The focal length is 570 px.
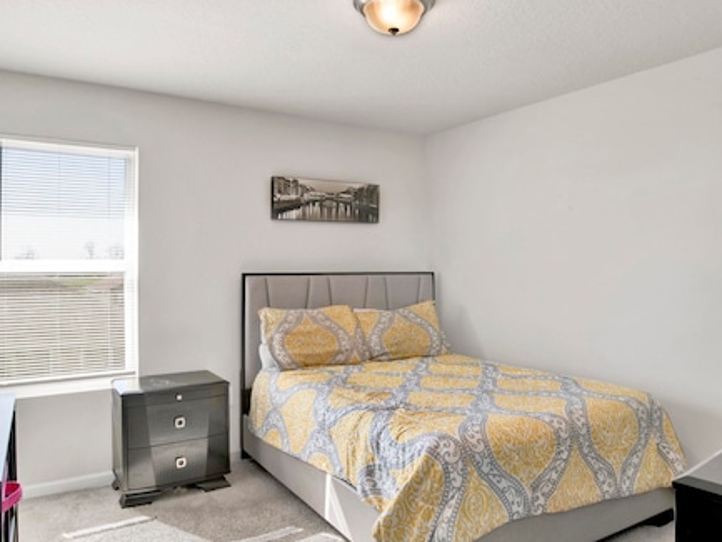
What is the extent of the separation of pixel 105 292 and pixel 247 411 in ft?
3.90

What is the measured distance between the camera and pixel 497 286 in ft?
13.7

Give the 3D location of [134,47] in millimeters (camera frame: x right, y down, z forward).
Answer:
(-1139, -1122, 2890)

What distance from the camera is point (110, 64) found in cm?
313

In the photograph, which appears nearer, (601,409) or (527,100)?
(601,409)

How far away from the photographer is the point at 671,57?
3.02 metres

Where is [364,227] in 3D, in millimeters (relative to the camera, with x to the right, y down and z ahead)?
(26, -345, 4551)

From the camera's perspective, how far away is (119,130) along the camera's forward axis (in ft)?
11.7

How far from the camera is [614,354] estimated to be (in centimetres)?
338

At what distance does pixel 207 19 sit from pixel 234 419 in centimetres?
254

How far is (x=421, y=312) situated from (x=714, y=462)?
10.1ft

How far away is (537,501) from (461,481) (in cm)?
42

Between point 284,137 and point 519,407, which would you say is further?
point 284,137

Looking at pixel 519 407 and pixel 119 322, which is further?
pixel 119 322

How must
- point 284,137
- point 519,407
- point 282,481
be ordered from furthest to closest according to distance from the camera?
1. point 284,137
2. point 282,481
3. point 519,407

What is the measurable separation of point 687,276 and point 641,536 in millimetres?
1344

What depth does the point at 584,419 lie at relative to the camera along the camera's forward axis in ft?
8.39

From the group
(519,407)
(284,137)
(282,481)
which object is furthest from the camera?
(284,137)

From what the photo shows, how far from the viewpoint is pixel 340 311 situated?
155 inches

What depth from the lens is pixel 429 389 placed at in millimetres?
3072

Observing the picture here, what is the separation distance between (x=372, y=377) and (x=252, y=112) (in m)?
2.03

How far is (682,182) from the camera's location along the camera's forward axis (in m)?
3.07

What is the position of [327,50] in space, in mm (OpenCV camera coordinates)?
(-171, -1130, 2942)
